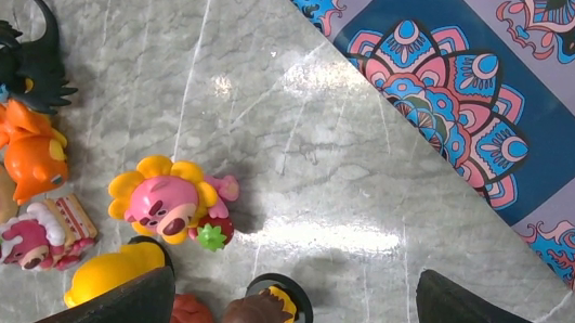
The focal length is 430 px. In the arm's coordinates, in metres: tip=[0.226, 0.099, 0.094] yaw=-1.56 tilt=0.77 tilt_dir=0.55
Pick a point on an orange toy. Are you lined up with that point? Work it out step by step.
Orange toy: at (35, 162)
Where the gripper would land if lowered vertically: (371, 226)
Error right in the picture ≈ -0.222 m
Error up in the picture ≈ 0.028 m
Picture right, in the arm's axes = (cos(yaw), sin(yaw)) = (cos(-1.56), sin(-1.56)) = (0.011, -1.000)
Picture up, in the arm's axes = (-sin(yaw), cos(yaw)) = (1.000, 0.011)
Move = error right · picture right + error up · picture up = -0.222 · (0.011, -1.000) + 0.028 · (1.000, 0.011) = (0.026, 0.222) m
Target = tip + move = (0.226, 0.099) + (0.026, 0.222) = (0.252, 0.321) m
Distance to move = √(0.026² + 0.222²) = 0.224 m
Lined up (within 0.02 m)? 0.224 ≥ 0.02, so no
